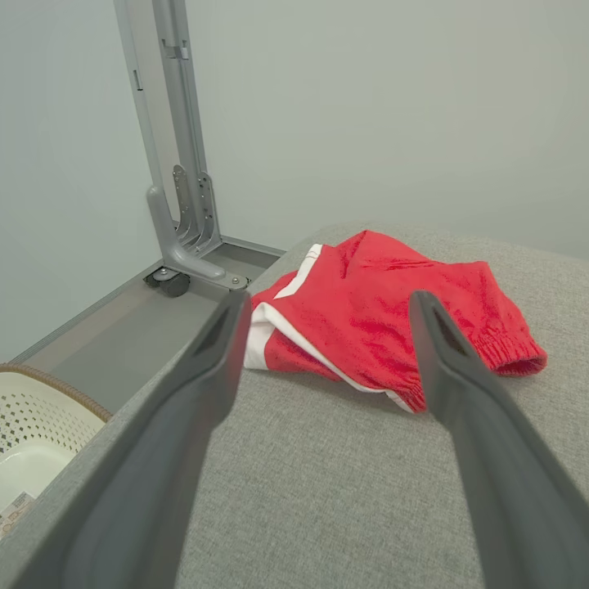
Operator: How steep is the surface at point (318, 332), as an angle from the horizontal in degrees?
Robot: 21 degrees
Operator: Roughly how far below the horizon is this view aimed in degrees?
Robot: 36 degrees
